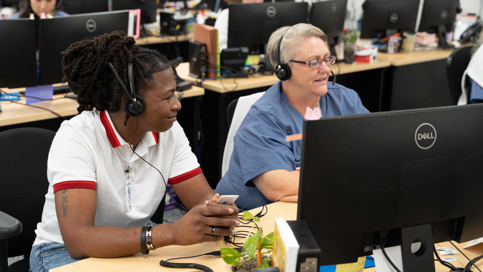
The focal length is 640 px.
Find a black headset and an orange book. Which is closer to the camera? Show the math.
Black headset: pixel (133, 98), depth ≈ 168.9 cm
Orange book: pixel (210, 44), depth ≈ 298.3 cm
Depths: 168.9 < 298.3
Closer to the camera: black headset
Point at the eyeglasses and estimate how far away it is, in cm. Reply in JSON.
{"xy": [319, 62], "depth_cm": 208.4}
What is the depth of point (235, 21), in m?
3.067
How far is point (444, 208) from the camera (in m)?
1.447
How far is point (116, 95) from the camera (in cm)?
170.2
